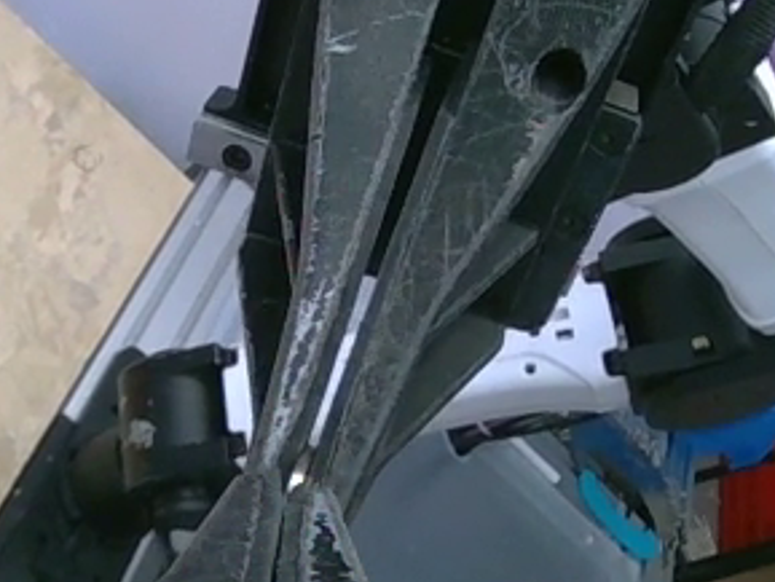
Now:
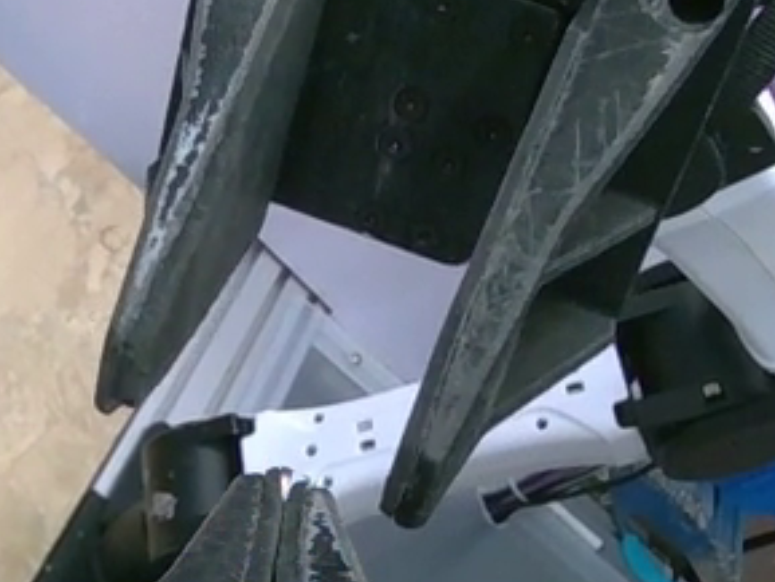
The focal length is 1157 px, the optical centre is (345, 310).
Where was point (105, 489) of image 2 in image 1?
[76, 413]
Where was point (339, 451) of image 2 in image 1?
hidden
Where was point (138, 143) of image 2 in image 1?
[112, 59]
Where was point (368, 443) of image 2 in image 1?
hidden
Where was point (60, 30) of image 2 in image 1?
out of view
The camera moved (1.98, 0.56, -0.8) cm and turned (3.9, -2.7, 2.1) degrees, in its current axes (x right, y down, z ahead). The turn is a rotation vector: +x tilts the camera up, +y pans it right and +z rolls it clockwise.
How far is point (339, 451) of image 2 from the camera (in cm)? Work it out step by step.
Match in image 1: hidden, so can't triangulate
Depth by eye ≈ 58.3 cm
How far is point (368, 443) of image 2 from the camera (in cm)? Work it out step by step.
Match in image 1: hidden, so can't triangulate
Depth by eye ≈ 58.0 cm
